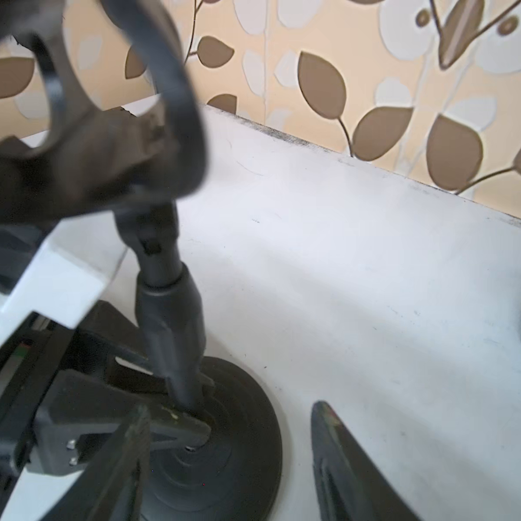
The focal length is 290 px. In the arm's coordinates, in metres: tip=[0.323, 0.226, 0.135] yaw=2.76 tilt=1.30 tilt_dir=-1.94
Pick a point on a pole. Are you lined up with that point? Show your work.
Pole: at (169, 311)
Spot straight below the gripper: (229, 505)
Gap right in the picture ≈ -0.022 m
Gap up in the picture ≈ 0.028 m
Picture right, in the arm's axes = (cos(yaw), sin(yaw)) = (cos(2.76), sin(2.76)) = (-0.928, 0.372)
Picture up, in the arm's axes = (-sin(yaw), cos(yaw)) = (-0.372, -0.928)
Move = gap right × picture right + gap up × picture up = -0.022 × (-0.928, 0.372) + 0.028 × (-0.372, -0.928) = (0.010, -0.034) m
New position = tip + move = (0.323, 0.226) + (0.010, -0.034) = (0.333, 0.192) m
Length of the move = √(0.010² + (-0.034)²) = 0.035 m
Lined up (within 0.02 m)? 0.035 ≥ 0.02, so no
